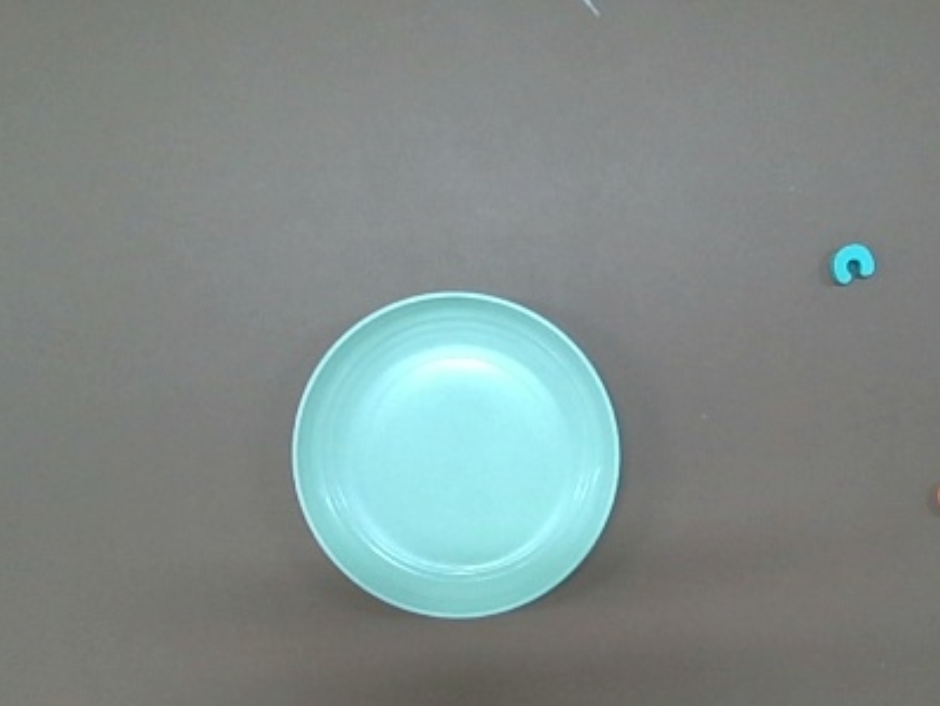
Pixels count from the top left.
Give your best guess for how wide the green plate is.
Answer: 19.5 centimeters
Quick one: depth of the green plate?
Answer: 56.6 centimeters
